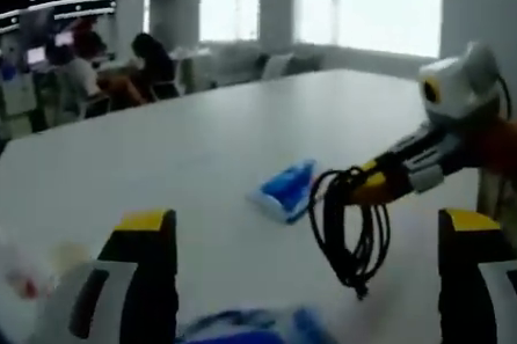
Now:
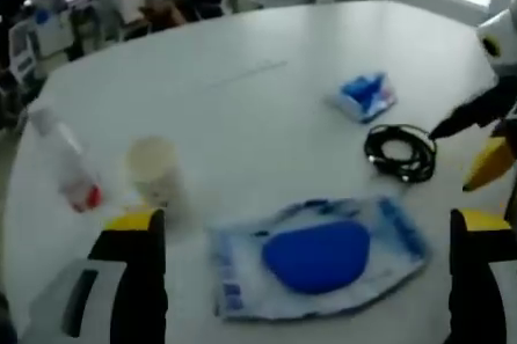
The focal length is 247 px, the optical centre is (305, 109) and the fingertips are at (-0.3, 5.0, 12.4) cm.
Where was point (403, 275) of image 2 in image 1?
out of view
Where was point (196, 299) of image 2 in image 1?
out of view
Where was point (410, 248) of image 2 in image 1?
out of view
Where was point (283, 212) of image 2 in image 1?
[197, 321]
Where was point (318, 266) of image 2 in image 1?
out of view
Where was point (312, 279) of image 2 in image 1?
out of view
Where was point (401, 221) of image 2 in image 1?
[318, 334]
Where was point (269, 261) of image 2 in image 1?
out of view
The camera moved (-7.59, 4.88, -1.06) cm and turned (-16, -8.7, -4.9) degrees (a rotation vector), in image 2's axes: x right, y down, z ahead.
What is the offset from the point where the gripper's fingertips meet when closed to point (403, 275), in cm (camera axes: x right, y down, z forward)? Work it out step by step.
Match in image 1: out of view, so can't triangulate
Estimated depth ~ 18.1 cm
Right of the camera ~ 9.3 cm
Down from the camera ~ 15.7 cm
From the fingertips = (right, down, depth) - fingertips = (9.3, 15.7, 18.1) - (-0.3, 5.0, 12.4) = (9.6, 10.7, 5.7) cm
Between the fingers? no
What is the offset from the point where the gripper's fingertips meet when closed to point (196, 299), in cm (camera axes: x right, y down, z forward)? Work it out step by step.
Match in image 1: out of view, so can't triangulate
Estimated depth ~ 16.2 cm
Right of the camera ~ -10.2 cm
Down from the camera ~ 17.8 cm
From the fingertips = (right, down, depth) - fingertips = (-10.2, 17.8, 16.2) - (-0.3, 5.0, 12.4) = (-9.9, 12.8, 3.8) cm
Between the fingers? no
